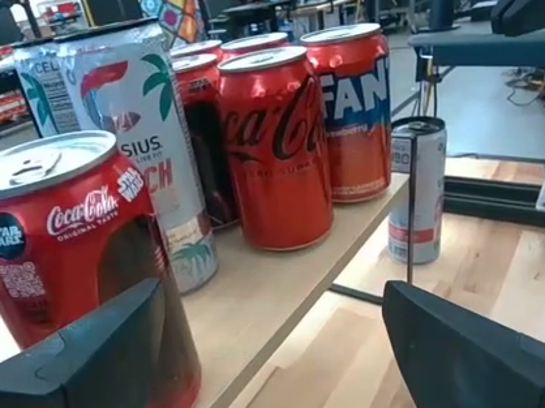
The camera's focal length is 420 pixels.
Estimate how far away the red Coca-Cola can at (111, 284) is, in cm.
14.2
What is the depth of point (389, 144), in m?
0.316
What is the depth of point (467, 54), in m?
0.844
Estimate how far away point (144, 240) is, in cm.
14.8
